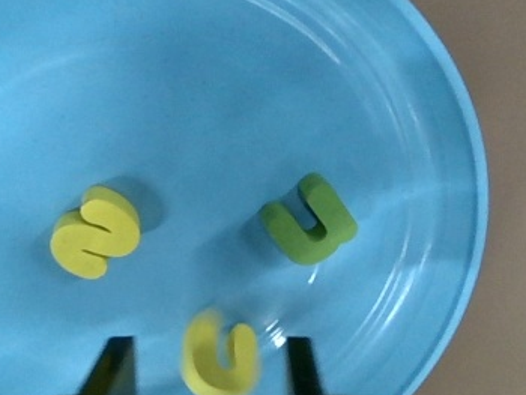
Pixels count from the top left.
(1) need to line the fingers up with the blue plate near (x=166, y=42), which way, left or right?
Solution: Measured against the claw, the blue plate near (x=166, y=42) lies left.
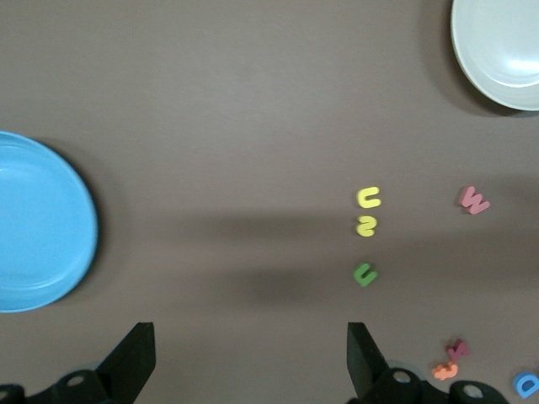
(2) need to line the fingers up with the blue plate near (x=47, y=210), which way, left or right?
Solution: Measured against the claw, the blue plate near (x=47, y=210) lies left.
